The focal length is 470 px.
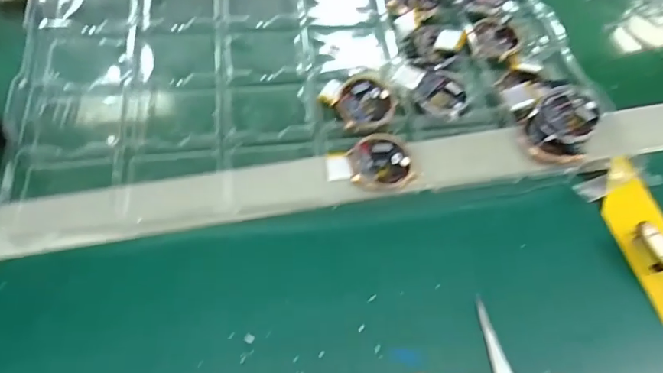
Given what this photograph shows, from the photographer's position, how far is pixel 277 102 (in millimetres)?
380

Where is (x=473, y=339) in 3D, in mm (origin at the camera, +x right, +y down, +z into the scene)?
(85, 92, 293)

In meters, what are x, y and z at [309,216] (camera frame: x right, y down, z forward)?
(-0.015, 0.021, 0.328)

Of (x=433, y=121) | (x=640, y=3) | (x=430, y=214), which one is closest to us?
(x=430, y=214)

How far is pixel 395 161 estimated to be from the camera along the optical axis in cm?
34.8

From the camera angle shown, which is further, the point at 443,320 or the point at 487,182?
the point at 487,182

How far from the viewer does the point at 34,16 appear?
0.375 m

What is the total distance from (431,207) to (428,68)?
0.131 meters

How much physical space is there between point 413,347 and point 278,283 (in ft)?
0.298

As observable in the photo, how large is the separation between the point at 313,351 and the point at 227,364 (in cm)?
5.1

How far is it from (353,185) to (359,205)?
0.050 feet

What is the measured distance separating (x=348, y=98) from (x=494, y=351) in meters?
0.203

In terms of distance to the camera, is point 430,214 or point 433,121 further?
point 433,121

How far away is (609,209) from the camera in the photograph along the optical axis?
1.103 feet

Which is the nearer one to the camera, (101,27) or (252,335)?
(252,335)

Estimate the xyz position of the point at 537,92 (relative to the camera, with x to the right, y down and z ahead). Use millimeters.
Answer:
(158, -72, 368)

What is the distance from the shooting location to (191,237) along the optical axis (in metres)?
0.320

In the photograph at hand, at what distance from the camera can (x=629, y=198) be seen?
0.337 meters

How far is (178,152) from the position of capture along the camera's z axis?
13.28 inches

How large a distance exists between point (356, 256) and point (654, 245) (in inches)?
7.25

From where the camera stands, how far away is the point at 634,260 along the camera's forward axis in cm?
31.7

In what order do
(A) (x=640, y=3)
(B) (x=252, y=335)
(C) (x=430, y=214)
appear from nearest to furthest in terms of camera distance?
1. (B) (x=252, y=335)
2. (C) (x=430, y=214)
3. (A) (x=640, y=3)

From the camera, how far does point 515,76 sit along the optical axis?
39.3 cm
